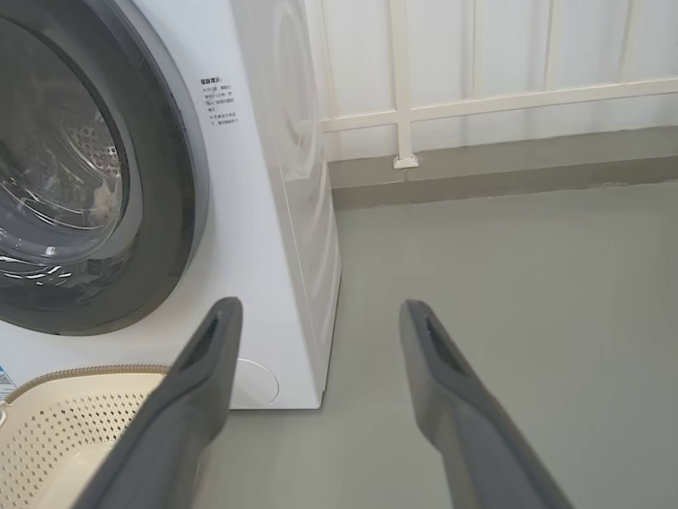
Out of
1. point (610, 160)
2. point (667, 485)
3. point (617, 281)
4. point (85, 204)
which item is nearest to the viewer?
point (667, 485)

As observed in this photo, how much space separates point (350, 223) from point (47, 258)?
0.77m

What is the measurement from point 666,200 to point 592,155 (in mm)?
204

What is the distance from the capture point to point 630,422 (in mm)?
574

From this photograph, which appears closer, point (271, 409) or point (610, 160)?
point (271, 409)

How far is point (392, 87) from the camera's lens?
1167 mm

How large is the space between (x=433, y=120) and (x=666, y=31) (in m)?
0.61

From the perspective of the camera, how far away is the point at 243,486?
56.3 cm

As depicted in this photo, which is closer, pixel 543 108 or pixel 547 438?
pixel 547 438

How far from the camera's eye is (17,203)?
22.52 inches

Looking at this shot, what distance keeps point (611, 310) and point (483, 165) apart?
56.6 centimetres

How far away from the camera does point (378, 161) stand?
128.4 cm

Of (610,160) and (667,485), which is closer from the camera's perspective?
(667,485)

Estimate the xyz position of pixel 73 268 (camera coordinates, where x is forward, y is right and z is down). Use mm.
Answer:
(524, -333, 18)

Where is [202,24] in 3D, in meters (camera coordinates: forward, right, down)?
(0.380, -0.124, -0.209)

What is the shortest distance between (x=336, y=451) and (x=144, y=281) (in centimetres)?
33.5

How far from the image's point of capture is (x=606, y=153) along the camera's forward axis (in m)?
1.19

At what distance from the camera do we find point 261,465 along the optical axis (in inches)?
23.03

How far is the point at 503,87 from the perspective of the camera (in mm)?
1185

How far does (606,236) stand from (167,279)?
2.987 ft

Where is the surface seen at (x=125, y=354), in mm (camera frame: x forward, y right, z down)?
(603, -303, 141)

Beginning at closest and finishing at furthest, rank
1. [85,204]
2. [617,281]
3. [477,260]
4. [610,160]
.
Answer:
[85,204], [617,281], [477,260], [610,160]

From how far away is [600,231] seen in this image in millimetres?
989
